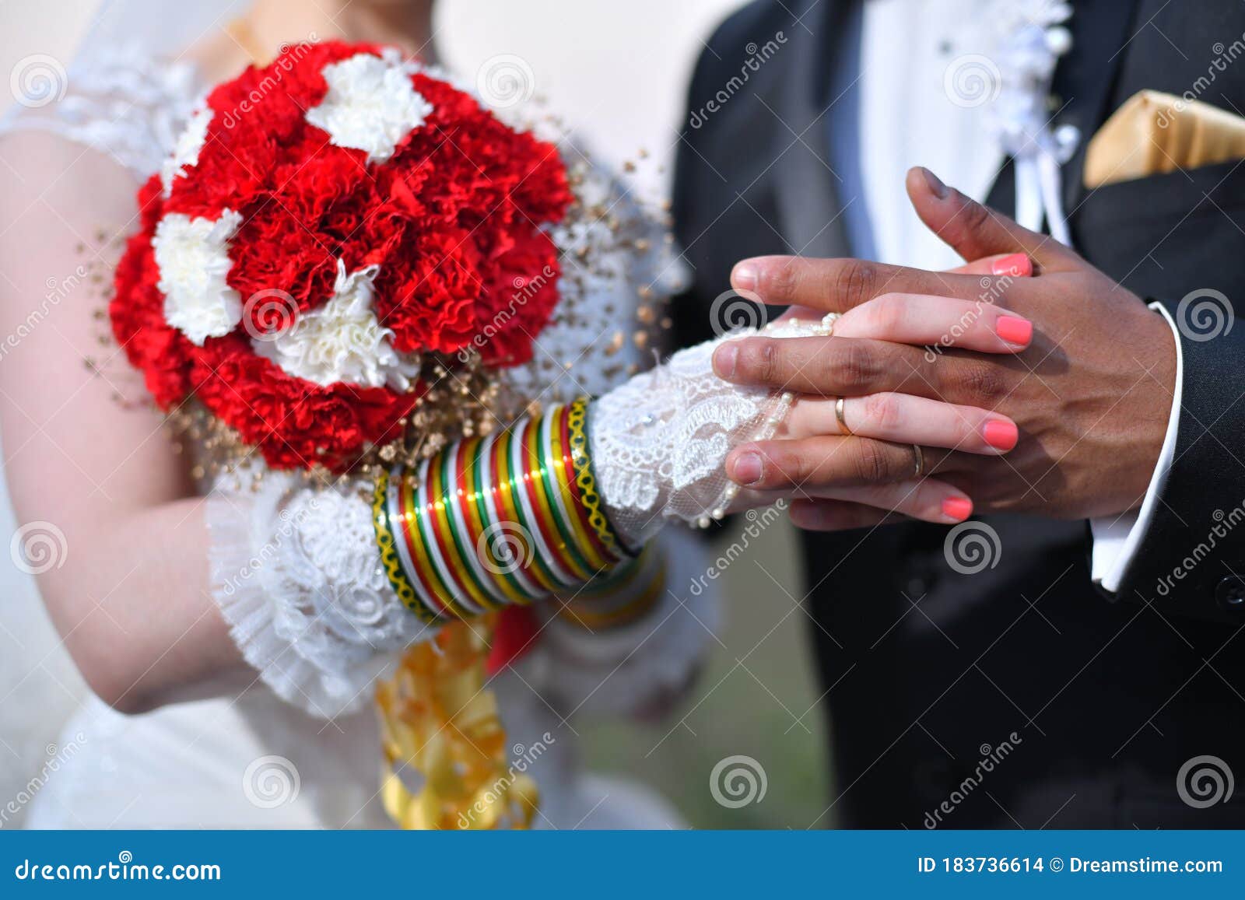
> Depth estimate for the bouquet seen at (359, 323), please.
around 18.5 inches
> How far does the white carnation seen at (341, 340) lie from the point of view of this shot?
around 18.4 inches
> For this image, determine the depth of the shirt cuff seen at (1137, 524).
around 18.6 inches
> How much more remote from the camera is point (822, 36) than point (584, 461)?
around 6.2 inches
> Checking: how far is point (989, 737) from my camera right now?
around 23.4 inches
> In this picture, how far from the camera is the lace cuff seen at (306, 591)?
around 19.4 inches
